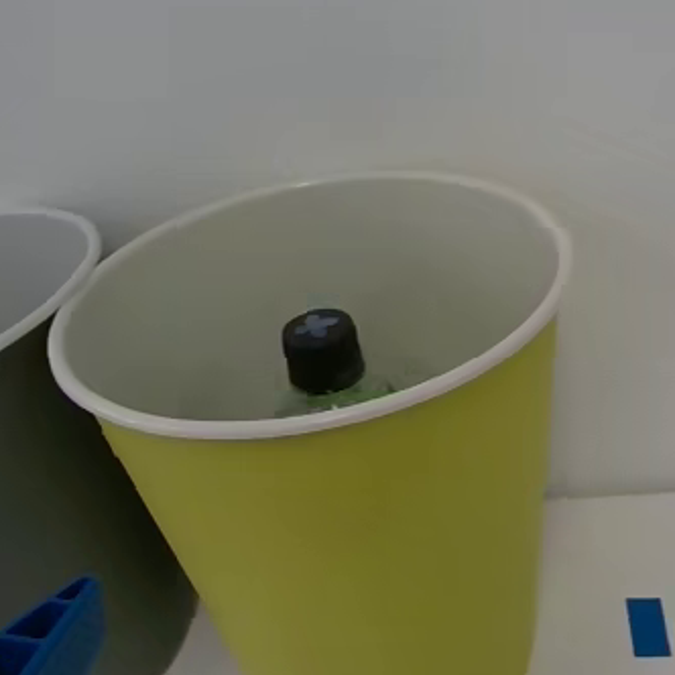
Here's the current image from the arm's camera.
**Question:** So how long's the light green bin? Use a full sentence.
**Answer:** The longest visible dimension of the light green bin is 10.7 inches.

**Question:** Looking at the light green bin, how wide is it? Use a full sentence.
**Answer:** The width across the light green bin works out to 6.9 inches.

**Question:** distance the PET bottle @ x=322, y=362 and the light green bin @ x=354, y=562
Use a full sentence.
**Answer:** A straight line from the PET bottle to the light green bin would be 2.9 inches long.

